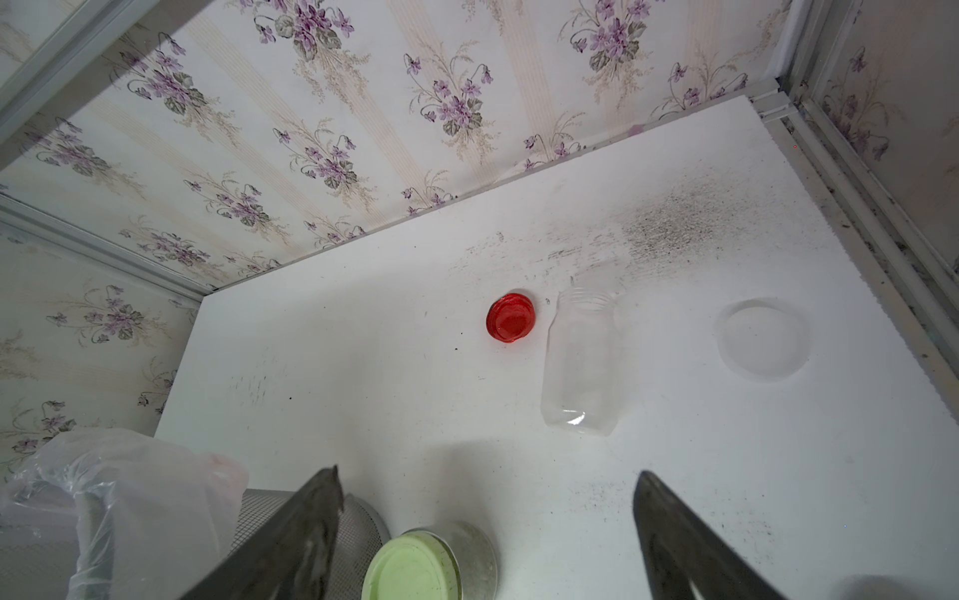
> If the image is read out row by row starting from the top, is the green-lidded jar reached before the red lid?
No
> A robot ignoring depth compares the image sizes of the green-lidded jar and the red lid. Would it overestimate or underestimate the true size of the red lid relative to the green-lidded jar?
Underestimate
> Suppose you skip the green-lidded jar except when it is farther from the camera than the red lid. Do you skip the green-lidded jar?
Yes
